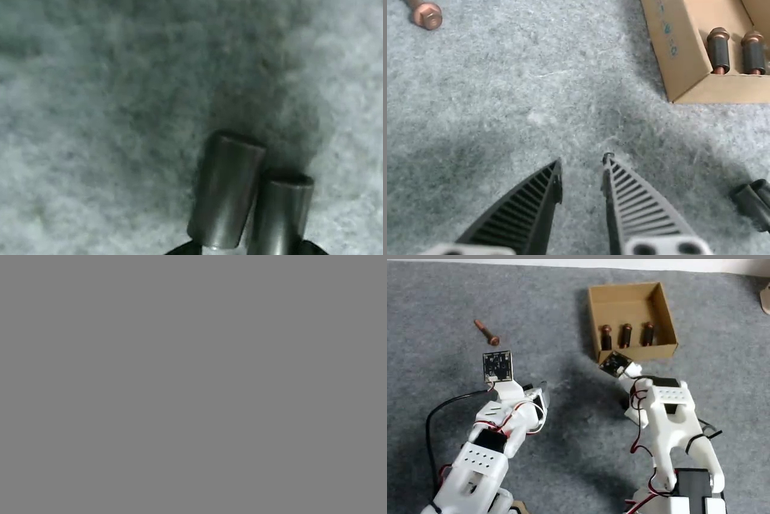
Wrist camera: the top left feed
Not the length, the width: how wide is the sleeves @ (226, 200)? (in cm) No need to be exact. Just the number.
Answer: 2
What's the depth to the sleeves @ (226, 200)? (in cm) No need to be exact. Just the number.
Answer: 11
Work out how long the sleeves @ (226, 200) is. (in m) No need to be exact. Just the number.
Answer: 0.03
